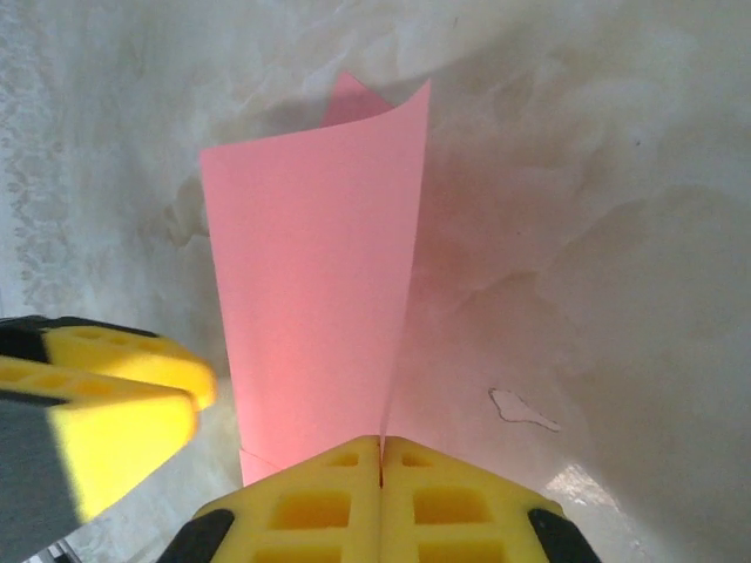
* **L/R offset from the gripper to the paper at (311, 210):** Left: 2.0 cm
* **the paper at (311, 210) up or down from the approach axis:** Up
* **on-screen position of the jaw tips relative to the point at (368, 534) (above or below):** Above
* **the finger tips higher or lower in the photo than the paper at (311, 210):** Lower
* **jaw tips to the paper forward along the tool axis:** 6.8 cm
